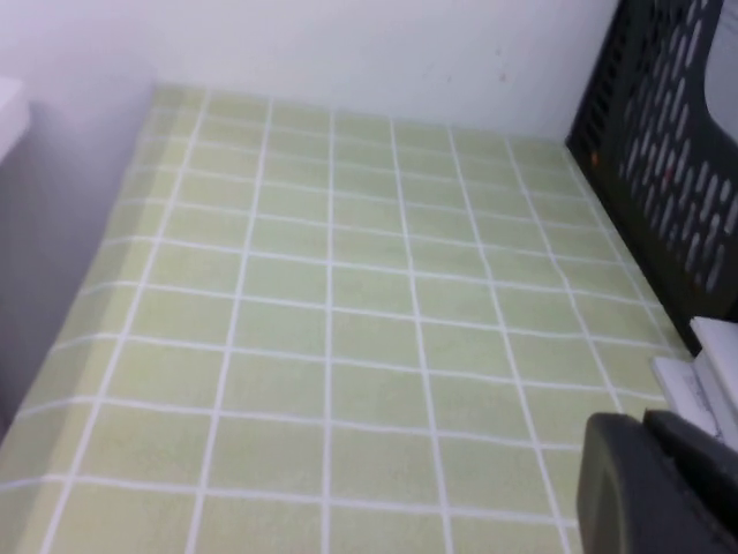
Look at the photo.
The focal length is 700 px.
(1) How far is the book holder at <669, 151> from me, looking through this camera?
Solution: Its depth is about 45.6 centimeters.
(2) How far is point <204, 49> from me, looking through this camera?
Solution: About 54.7 centimeters from the camera.
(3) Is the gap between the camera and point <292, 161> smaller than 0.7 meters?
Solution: Yes.
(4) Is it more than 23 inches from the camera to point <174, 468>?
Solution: No.
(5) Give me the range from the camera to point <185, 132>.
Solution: 50.5 centimeters.
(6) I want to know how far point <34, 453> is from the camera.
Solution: 27.4 centimeters.
